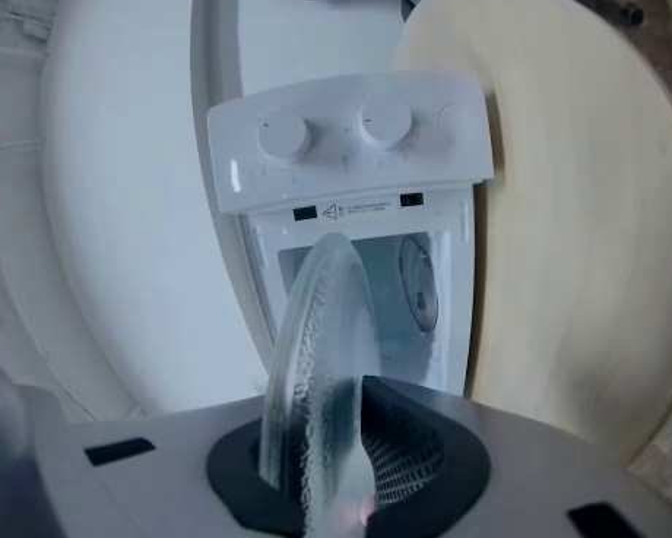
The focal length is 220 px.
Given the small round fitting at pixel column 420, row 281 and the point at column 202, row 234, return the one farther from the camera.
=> The point at column 202, row 234 is further.
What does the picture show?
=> A wide-angle view past a gripper and a translucent curved piece shows a small appliance with a control panel and an open compartment, next to a pale rounded surface.
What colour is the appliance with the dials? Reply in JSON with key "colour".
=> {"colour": "white"}
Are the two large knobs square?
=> No, they're round.
